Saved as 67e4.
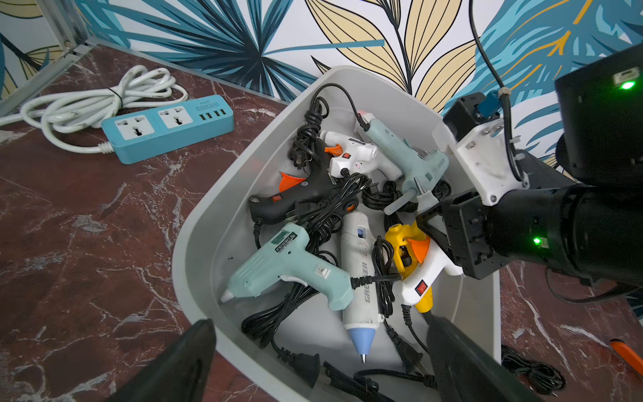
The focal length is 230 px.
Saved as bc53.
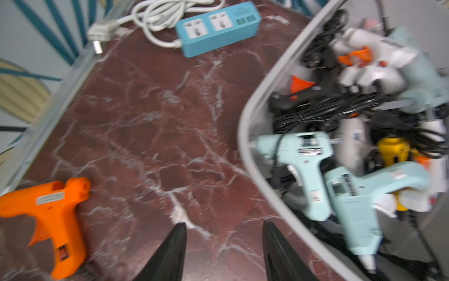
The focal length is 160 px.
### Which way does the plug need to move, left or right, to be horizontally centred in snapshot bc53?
right

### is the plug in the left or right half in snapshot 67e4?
left

